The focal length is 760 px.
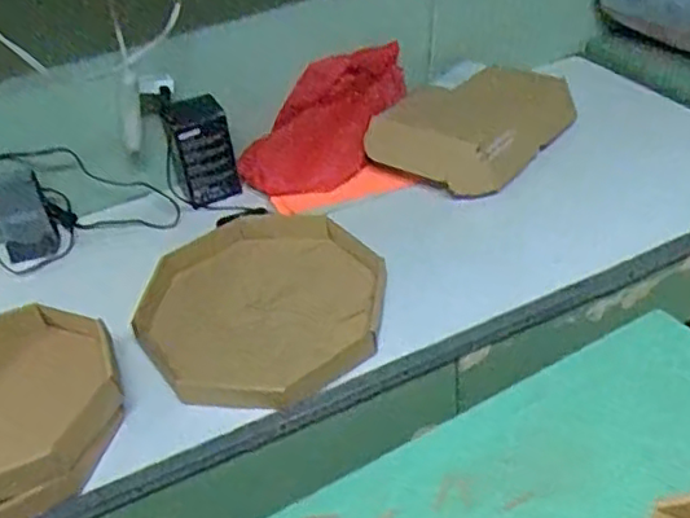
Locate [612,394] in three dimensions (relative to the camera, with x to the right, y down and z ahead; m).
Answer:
(0.288, 0.146, 0.822)

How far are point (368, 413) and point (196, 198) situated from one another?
46.8 centimetres

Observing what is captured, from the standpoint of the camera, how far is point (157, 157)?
1131mm

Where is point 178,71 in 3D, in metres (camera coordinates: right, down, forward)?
(-0.248, -0.277, 1.113)

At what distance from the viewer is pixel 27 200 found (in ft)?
3.377

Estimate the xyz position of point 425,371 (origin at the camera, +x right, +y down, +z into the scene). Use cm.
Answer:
(9.7, 13.5, 91.5)

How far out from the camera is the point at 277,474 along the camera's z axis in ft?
2.857

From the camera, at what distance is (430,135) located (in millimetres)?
1159

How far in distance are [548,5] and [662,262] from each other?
1.989 feet

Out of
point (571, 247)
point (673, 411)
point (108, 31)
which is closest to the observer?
point (673, 411)

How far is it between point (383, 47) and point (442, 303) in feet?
1.568

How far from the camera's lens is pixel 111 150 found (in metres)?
1.082

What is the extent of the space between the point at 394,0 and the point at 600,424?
0.784 meters

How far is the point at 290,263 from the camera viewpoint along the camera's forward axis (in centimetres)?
99.9

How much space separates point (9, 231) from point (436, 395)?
61.8 centimetres

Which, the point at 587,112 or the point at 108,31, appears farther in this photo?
the point at 587,112

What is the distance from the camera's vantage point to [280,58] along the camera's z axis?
1218 millimetres

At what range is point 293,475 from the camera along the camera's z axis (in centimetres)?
88.1

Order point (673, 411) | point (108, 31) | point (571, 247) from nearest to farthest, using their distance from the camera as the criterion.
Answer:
point (673, 411) → point (108, 31) → point (571, 247)

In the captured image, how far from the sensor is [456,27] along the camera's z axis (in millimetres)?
1332

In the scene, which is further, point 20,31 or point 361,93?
point 361,93

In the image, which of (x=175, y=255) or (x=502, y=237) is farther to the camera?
(x=502, y=237)

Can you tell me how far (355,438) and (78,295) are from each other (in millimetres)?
528
